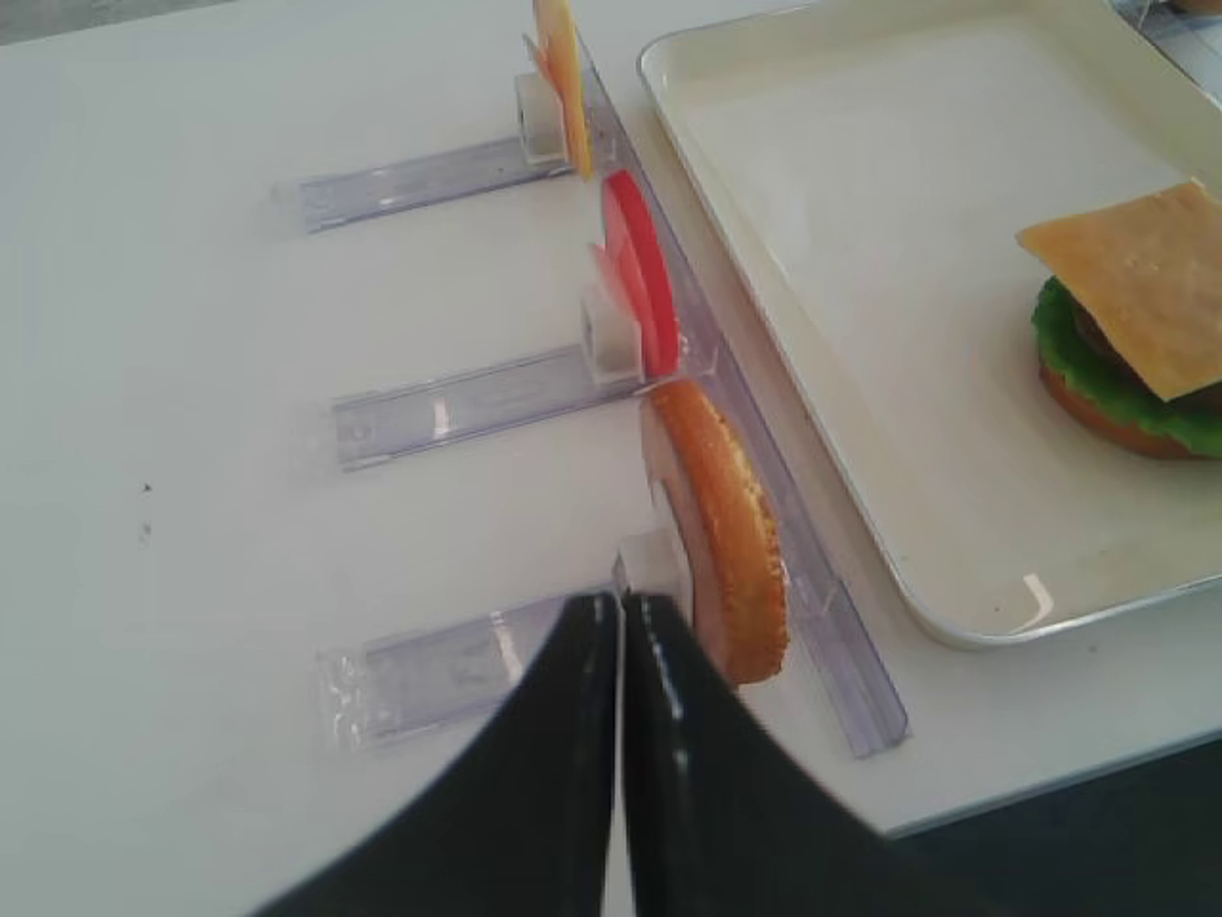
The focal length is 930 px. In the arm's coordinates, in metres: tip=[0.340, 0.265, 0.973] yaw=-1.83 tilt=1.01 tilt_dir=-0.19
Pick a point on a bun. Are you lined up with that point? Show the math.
Bun: at (722, 528)
Where the gripper would land if lowered vertically: (683, 911)
Gap right in the picture ≈ 0.019 m
Gap up in the picture ≈ 0.082 m
Picture right, in the arm's axes = (cos(yaw), sin(yaw)) = (cos(-1.83), sin(-1.83)) = (-0.256, -0.967)
Picture up, in the arm's axes = (-sin(yaw), cos(yaw)) = (0.967, -0.256)
Move = gap right × picture right + gap up × picture up = 0.019 × (-0.256, -0.967) + 0.082 × (0.967, -0.256) = (0.074, -0.039) m
Goal = tip + move = (0.340, 0.265) + (0.074, -0.039) = (0.414, 0.226) m
Distance to move = √(0.074² + (-0.039)²) = 0.084 m
Lined up (within 0.02 m)? 0.084 ≥ 0.02, so no
